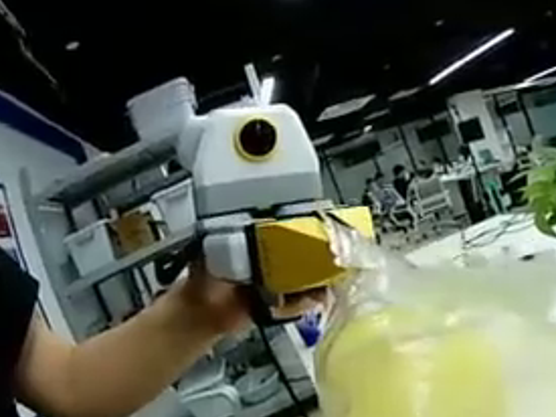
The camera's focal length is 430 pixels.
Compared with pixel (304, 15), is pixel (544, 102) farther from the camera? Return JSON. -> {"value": true}
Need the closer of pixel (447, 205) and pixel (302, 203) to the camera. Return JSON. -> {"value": "pixel (302, 203)"}
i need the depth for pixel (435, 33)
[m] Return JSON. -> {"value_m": 4.53}
